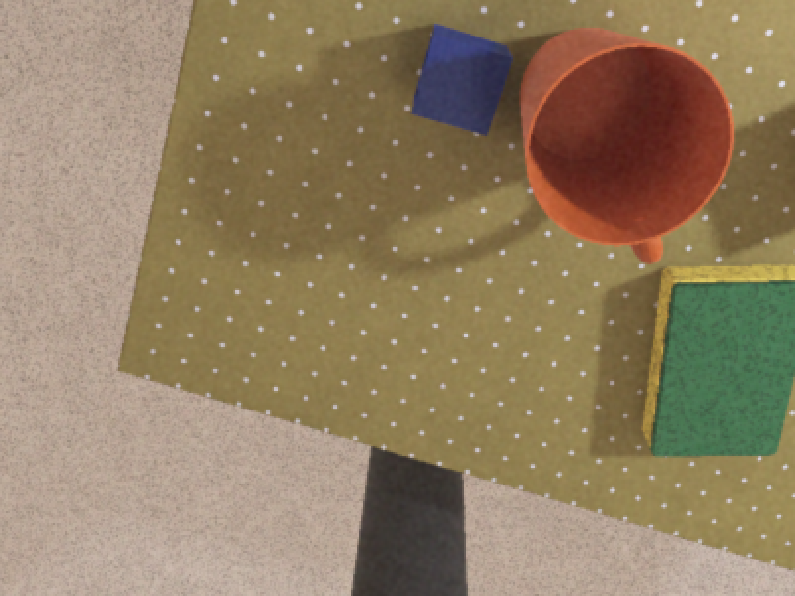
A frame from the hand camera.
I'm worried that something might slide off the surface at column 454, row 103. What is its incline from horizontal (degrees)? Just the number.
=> 0
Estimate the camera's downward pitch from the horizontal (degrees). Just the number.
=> 62
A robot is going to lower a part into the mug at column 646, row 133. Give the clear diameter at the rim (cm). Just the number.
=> 7.6
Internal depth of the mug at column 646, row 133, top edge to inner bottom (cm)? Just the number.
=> 9.2
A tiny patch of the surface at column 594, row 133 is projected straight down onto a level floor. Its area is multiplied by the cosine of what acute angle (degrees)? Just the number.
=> 0
